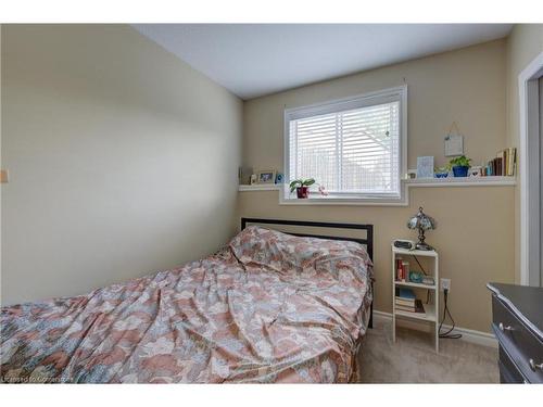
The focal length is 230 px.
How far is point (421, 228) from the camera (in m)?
1.896
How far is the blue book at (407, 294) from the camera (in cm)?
194.9
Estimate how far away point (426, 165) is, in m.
2.033
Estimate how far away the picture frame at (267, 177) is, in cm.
289.1
